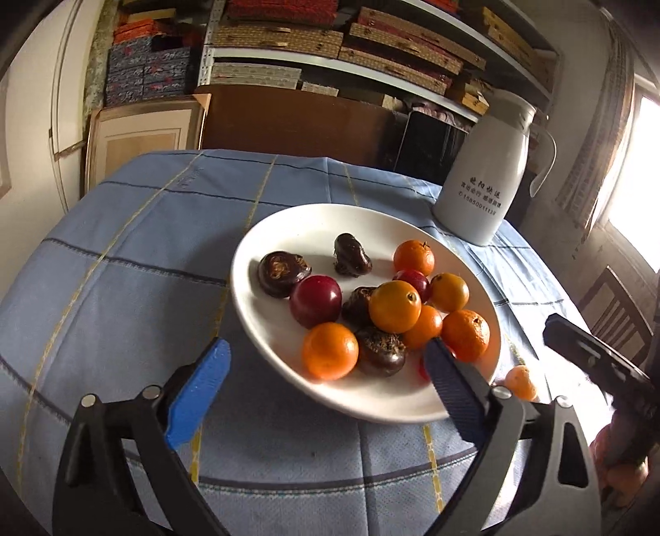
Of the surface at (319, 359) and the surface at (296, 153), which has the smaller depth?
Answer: Pretty sure it's the surface at (319, 359).
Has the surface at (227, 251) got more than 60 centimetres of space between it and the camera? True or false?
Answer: False.
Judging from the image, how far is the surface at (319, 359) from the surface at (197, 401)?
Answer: approx 8.1 centimetres
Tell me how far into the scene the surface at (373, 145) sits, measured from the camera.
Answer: Roughly 104.6 centimetres.
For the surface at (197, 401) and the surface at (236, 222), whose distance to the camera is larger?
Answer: It's the surface at (236, 222).
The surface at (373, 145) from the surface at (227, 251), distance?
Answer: It comes to 102.1 centimetres.
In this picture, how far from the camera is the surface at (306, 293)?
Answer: The camera is 17.5 centimetres from the surface at (306, 293).
